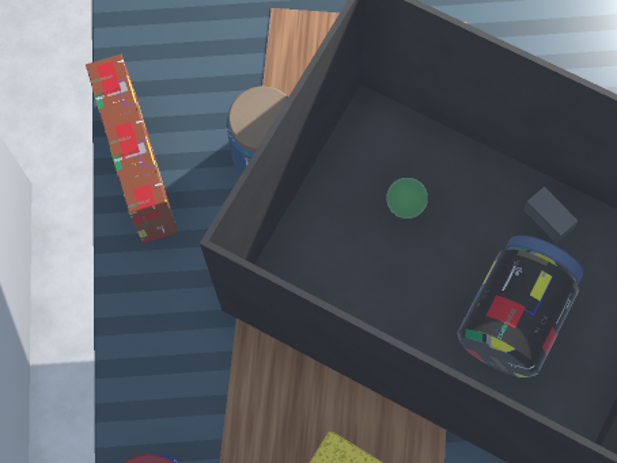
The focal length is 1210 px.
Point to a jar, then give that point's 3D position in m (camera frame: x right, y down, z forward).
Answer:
(521, 306), at (0.203, 0.071, 1.153)

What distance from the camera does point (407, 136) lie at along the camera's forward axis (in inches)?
51.44

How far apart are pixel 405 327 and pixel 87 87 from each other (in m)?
1.123

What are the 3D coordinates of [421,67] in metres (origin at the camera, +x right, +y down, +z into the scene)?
(0.114, -0.166, 1.216)

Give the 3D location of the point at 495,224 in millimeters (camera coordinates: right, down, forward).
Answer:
(197, -7, 1272)

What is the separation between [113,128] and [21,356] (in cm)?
84.6

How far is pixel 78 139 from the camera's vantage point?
2.147 meters

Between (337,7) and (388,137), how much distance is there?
0.171 m

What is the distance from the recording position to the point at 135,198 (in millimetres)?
1193

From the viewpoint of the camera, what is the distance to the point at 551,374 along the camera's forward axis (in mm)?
1219

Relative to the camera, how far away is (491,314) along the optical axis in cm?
115.7

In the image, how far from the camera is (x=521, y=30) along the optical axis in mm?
1351

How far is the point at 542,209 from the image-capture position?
1.247 metres

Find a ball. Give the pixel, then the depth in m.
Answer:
[407, 197], 1.240 m

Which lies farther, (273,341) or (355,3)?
(273,341)

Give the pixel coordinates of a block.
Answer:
[551,215]

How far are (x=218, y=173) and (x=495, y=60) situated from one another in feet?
1.108

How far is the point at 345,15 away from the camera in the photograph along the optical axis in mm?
1114

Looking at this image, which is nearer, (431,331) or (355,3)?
(355,3)
